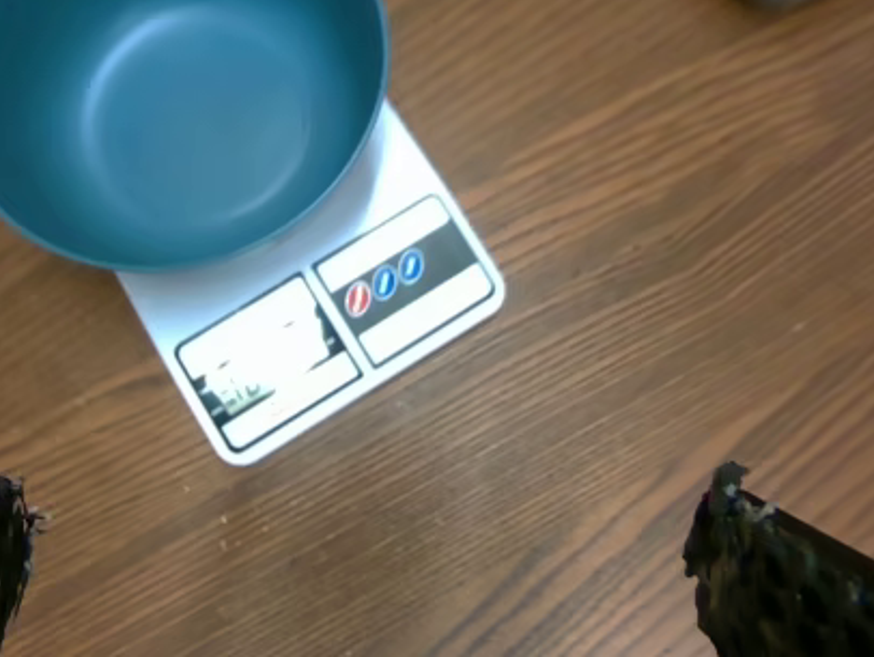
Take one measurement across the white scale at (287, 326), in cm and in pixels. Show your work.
Actual span ≈ 15.2 cm
Edges: (175, 377), (455, 200)
Span in pixels = √((455 - 175)² + (377 - 200)²) = 331 px
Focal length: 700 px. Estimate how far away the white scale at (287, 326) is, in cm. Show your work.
Depth = focal length · actual span / span in pixels = 700 · 15.2 / 331 = 32.1 cm
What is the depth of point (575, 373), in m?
0.33
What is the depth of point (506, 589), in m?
0.31
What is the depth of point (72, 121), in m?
0.32
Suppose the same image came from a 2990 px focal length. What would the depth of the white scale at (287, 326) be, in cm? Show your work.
Depth = focal length · actual span / span in pixels = 2990 · 15.2 / 331 = 137.3 cm
